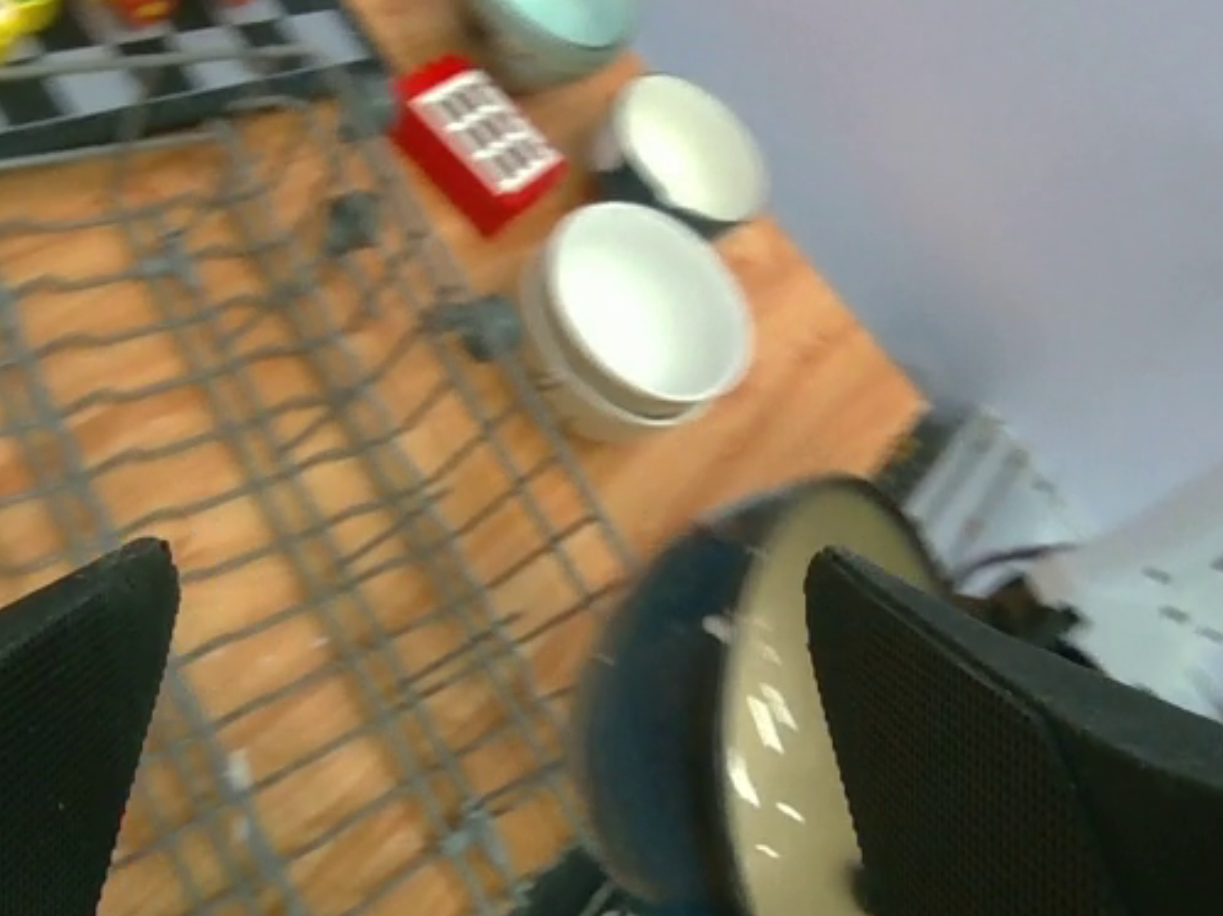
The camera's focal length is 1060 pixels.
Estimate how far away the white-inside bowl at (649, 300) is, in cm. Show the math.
Physical size ≈ 11.6 cm
Opposite edges: (575, 209), (712, 398)
Size in the image = √((712 − 575)² + (398 − 209)²) = 233 px
Distance from the camera = focal length × physical size ÷ size in the image = 1060 × 11.6 ÷ 233 = 52.8 cm
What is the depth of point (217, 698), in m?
0.42
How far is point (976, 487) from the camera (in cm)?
74.2
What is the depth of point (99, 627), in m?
0.12
